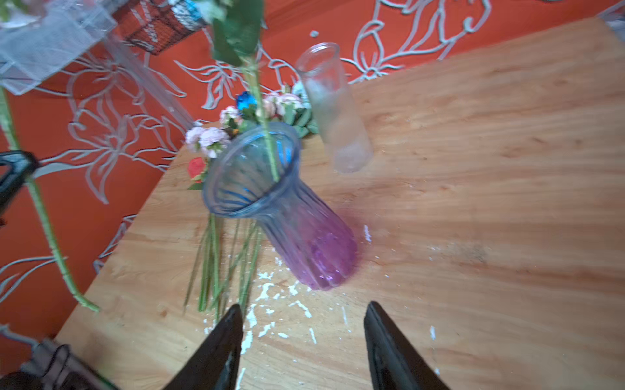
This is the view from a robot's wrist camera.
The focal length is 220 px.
The green stem @ 250,68 relative to the end effector axis, up/down, as seen from the wrist camera in metres? Roughly is fine.

up by 0.09 m

Along the approach direction, how far is the green stem @ 250,68 past the fingertips in metres? Roughly is fine.

about 0.14 m

How far laterally do the gripper fingers have to travel to be aligned with the vase @ 311,237 in metres? Roughly is fine.

right by 0.01 m

